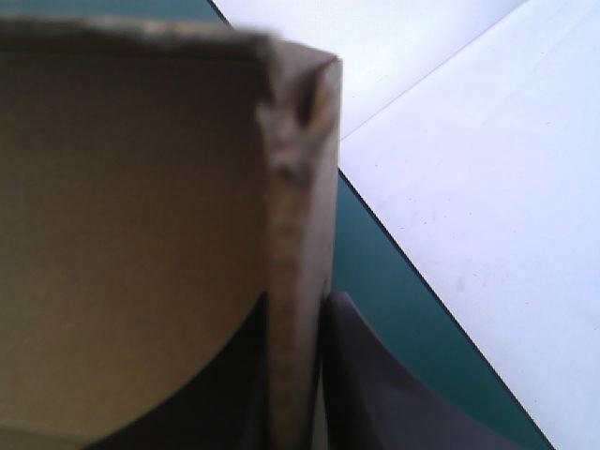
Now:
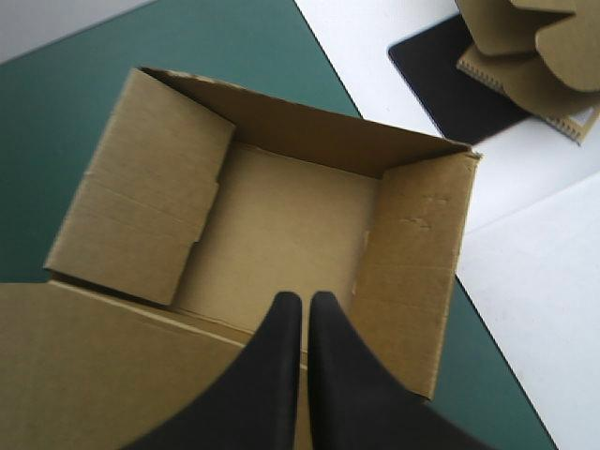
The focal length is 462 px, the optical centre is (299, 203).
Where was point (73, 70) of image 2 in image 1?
out of view
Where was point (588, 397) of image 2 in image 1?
[544, 312]
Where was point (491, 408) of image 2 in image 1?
[430, 377]
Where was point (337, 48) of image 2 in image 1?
out of view
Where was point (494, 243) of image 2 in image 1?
[411, 132]
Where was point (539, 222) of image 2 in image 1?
[469, 88]
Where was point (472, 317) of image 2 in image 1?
[393, 262]
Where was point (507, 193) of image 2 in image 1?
[422, 48]
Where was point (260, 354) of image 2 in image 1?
on the gripper
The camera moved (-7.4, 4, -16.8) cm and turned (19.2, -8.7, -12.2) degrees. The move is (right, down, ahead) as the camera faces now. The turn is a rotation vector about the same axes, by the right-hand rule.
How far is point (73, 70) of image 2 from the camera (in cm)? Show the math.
In image 1: out of view, so can't triangulate
Depth by eye ≈ 52.5 cm
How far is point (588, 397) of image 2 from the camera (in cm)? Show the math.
In image 1: (544, 312)
Lens distortion: small
With the camera's turn undone = (544, 312) rotated by (-19.2, 8.7, 12.2) degrees = (644, 599)
Disparity in y = 599 - 397 = 202 px
Pixels from centre = 599 - 203 = 396 px
Depth = (focal length × move down - pixels from centre × move ahead) / disparity = (462 × 4 - 396 × (-16.8)) / 202 = (1848 - (-6652.8)) / 202 = 8500.8 / 202 = 42.1 cm
